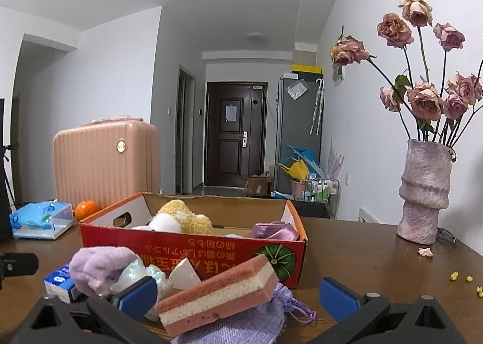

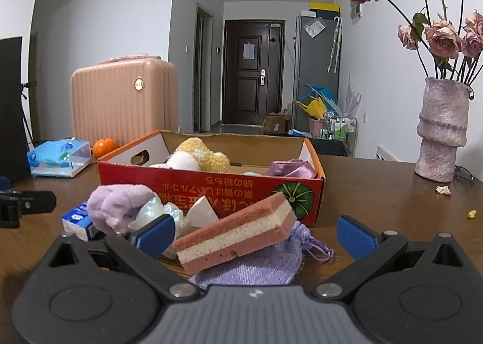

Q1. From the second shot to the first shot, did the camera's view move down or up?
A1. up

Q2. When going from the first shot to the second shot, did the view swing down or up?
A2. down

